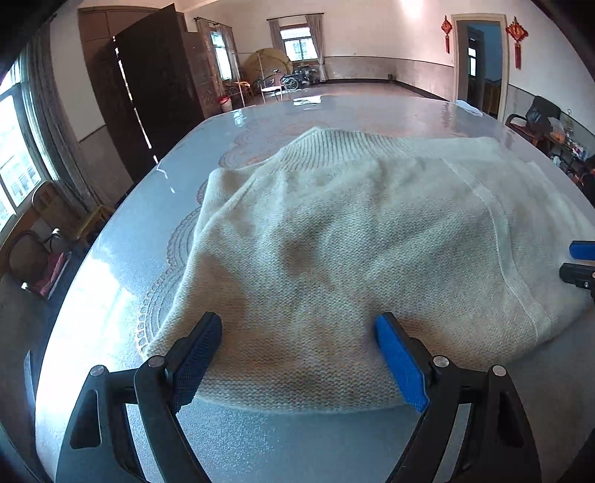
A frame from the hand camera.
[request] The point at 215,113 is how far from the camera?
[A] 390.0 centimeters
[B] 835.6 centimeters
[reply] [A] 390.0 centimeters
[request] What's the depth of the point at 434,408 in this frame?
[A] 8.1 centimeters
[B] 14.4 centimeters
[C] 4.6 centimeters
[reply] [C] 4.6 centimeters
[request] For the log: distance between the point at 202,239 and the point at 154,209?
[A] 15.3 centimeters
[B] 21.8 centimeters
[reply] [A] 15.3 centimeters
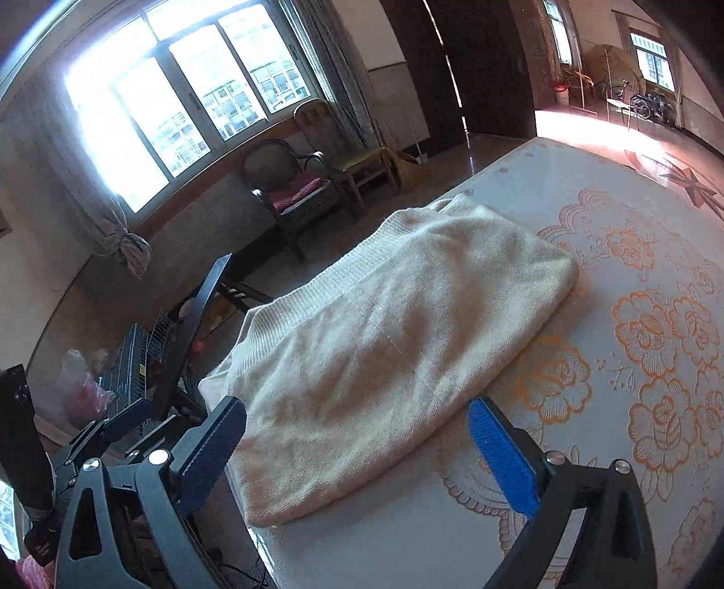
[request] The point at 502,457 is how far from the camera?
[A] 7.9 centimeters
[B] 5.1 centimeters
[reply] [A] 7.9 centimeters
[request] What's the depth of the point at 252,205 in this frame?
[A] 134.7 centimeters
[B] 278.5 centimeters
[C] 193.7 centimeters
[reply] [C] 193.7 centimeters
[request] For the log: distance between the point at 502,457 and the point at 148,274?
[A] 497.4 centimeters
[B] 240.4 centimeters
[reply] [B] 240.4 centimeters
